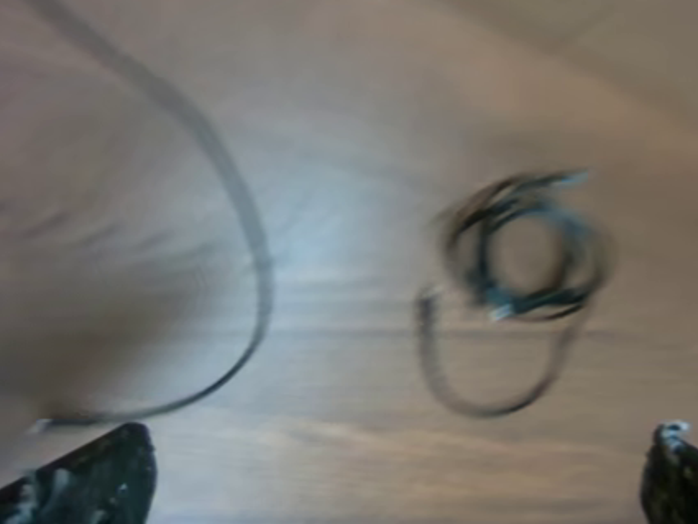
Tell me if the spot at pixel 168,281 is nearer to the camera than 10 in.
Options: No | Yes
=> No
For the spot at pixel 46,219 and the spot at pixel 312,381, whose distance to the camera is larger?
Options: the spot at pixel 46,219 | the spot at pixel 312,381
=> the spot at pixel 312,381
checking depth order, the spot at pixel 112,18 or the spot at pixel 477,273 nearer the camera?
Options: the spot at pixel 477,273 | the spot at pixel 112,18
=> the spot at pixel 112,18
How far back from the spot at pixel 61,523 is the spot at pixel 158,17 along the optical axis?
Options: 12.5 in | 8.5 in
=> 12.5 in
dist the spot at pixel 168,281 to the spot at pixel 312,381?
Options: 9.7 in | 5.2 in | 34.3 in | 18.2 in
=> 5.2 in
